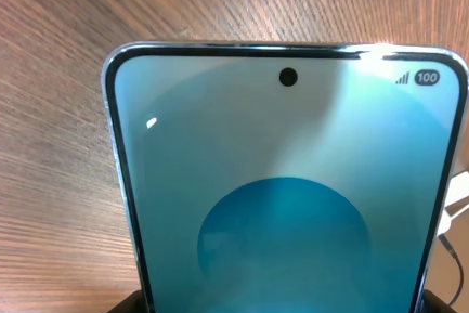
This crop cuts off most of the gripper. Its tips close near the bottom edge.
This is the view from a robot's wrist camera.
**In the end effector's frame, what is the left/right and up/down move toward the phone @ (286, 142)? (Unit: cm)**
right: 0.1 centimetres and up: 4.9 centimetres

